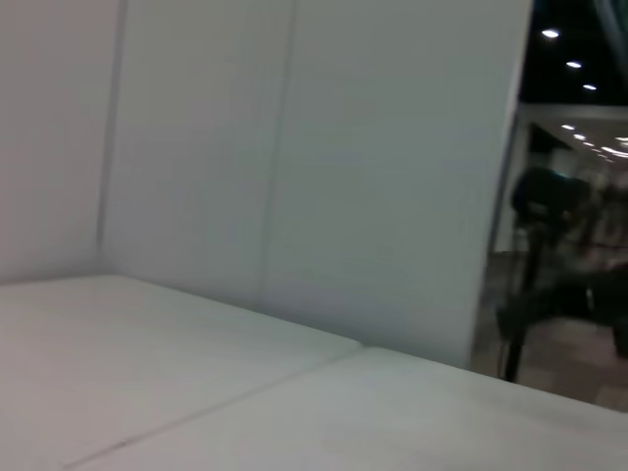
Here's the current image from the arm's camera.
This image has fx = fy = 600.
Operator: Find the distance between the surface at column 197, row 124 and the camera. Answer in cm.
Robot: Depth: 112.2 centimeters.
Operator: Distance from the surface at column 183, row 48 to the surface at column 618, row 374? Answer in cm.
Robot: Best guess: 272.6 centimeters.
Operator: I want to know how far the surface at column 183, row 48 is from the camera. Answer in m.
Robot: The surface at column 183, row 48 sits about 1.135 meters away.
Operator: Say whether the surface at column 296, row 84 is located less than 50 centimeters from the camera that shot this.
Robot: No
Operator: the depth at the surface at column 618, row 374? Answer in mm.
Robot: Roughly 2953 millimeters.
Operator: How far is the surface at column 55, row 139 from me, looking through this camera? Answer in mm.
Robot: Depth: 1098 millimeters.
